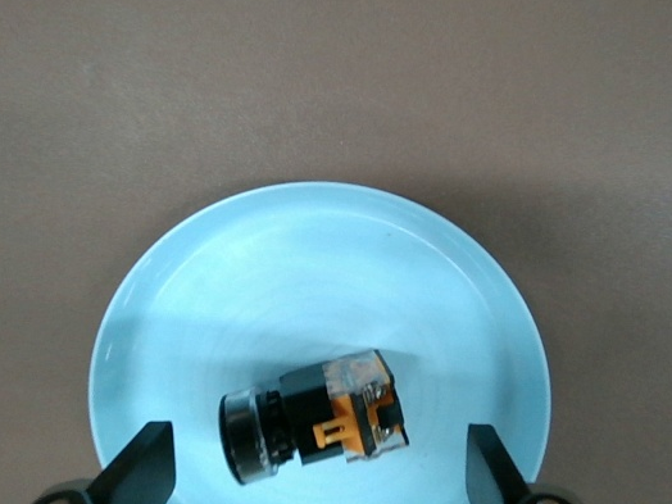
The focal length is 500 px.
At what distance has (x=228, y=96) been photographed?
19.8cm

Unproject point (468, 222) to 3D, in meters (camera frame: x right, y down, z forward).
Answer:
(0.055, -0.012, 0.203)

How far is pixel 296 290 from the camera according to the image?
0.203 meters

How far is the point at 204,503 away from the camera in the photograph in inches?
8.57

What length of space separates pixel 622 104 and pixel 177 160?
7.05 inches

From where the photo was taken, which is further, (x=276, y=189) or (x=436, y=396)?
(x=436, y=396)

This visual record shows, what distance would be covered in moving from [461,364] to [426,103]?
4.24 inches

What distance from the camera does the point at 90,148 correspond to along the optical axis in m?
0.203

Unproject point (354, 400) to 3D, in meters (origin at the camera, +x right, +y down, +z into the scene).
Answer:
(0.007, 0.053, 0.177)

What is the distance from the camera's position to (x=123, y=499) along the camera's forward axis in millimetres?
118

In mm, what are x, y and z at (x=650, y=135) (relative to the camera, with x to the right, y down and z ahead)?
(126, -47, 195)

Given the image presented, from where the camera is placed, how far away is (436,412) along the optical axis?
0.209 meters

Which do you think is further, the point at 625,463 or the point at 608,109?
the point at 625,463

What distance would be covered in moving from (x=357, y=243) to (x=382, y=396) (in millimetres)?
60

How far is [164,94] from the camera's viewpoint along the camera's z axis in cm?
19.9

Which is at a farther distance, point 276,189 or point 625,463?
point 625,463

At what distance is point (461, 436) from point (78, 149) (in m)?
0.199

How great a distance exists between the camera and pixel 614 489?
0.713 ft

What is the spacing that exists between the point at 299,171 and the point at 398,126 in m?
0.043

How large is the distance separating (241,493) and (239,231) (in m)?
0.116

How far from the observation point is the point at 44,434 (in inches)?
8.75
